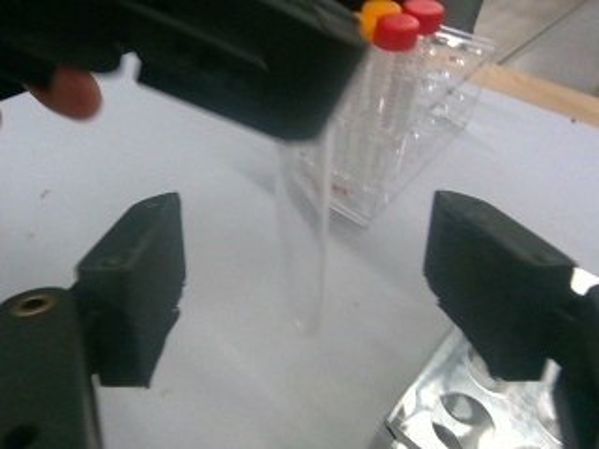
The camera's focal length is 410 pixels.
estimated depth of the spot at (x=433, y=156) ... 328mm
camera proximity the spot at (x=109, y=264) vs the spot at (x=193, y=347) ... the spot at (x=109, y=264)
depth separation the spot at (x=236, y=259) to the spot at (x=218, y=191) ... 40mm
